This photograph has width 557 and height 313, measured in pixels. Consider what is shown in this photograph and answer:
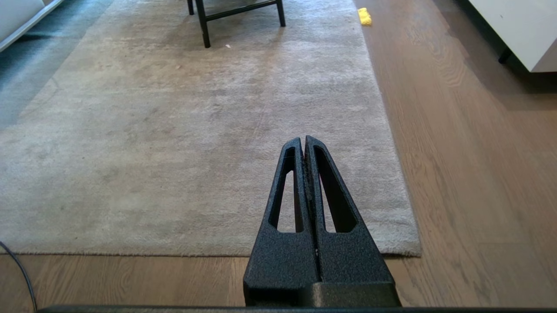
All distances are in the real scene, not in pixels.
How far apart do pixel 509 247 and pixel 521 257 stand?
0.096 feet

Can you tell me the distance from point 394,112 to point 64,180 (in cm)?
114.7

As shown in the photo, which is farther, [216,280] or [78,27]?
[78,27]

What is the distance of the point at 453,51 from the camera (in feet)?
4.031

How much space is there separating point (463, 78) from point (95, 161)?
55.54 inches

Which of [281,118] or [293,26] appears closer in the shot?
[281,118]

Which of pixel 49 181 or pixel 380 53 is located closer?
pixel 49 181

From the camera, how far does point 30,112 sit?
1120mm

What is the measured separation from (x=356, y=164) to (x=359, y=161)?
15mm

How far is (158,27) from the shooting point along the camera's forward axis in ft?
4.868

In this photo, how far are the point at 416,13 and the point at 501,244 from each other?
1243 millimetres

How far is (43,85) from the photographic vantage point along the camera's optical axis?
4.033 feet

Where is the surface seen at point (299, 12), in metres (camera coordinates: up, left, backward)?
(0.809, -0.113, -1.495)

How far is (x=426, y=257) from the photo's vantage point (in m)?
0.707

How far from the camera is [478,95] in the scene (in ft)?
3.429

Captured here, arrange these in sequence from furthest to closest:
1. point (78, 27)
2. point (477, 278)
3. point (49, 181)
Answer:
point (78, 27), point (49, 181), point (477, 278)

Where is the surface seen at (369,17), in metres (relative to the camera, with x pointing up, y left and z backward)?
(0.749, -0.469, -1.425)

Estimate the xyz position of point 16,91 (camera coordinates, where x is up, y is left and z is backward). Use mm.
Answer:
(316, 1137, -1213)

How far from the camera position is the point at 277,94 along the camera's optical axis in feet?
3.606

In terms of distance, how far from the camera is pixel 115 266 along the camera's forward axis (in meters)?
0.744

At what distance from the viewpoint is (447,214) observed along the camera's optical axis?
0.771 metres

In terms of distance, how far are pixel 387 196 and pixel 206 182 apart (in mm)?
542

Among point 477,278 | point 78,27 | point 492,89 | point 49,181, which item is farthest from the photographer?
point 78,27
